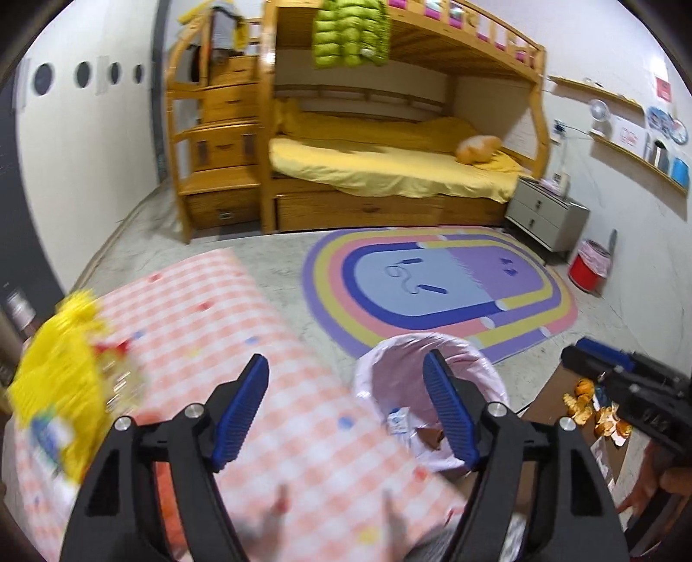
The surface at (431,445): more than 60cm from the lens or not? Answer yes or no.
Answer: no
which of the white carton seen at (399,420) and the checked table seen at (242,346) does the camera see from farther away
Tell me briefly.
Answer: The farther one is the white carton.
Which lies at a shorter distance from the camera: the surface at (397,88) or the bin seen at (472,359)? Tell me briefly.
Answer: The bin seen at (472,359), I think.
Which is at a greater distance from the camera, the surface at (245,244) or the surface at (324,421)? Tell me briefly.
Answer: It's the surface at (245,244).
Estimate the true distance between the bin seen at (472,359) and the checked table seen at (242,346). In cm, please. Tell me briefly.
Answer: They're about 40.7cm apart.
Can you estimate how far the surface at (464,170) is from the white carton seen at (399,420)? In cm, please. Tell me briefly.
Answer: Around 161.0cm.
